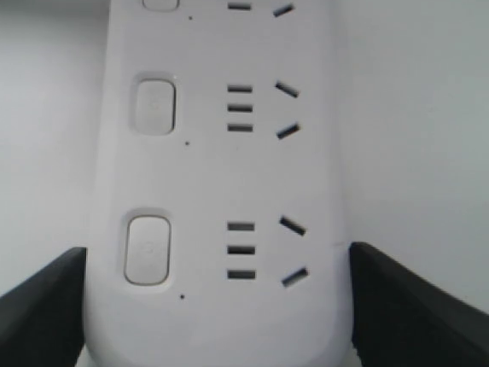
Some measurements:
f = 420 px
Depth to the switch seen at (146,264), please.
around 10.0 cm
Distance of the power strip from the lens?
around 9.8 cm
